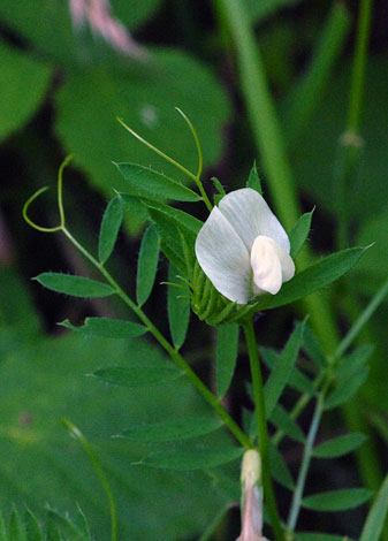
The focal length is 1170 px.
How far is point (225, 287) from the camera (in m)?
0.167
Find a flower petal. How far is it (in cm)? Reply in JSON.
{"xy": [225, 258], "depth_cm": 16.7}
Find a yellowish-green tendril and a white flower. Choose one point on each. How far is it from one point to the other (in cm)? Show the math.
Yellowish-green tendril: pixel (170, 161), depth ≈ 17.9 cm
White flower: pixel (244, 248), depth ≈ 17.0 cm
Difference across the image ≈ 1.7 cm
Depth difference = 17.9 - 17.0 = 0.9 cm
Straight-line distance = √(difference across the image² + depth difference²) = √(1.7² + 0.9²) = 1.9 cm
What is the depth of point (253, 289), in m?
0.171
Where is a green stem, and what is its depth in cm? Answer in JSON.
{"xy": [168, 348], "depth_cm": 20.1}
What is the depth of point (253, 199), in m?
0.169
